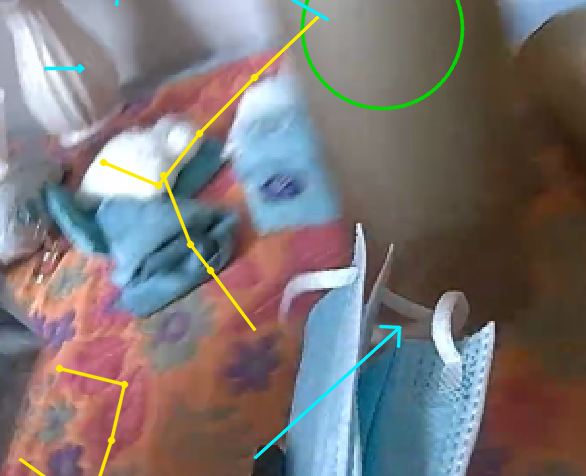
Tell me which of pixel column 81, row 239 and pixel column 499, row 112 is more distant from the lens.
Pixel column 81, row 239.
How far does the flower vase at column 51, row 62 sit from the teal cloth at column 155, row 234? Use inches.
10.5 in.
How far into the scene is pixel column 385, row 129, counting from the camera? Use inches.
5.9 in.
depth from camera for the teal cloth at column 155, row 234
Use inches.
11.1 in.
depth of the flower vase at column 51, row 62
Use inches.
17.1 in.
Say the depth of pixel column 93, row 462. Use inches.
8.4 in.
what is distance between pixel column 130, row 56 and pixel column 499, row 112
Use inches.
20.4 in.
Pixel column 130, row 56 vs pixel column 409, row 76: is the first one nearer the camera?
No.
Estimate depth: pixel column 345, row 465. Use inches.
2.8 in.
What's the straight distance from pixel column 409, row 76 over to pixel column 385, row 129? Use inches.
0.8 in.
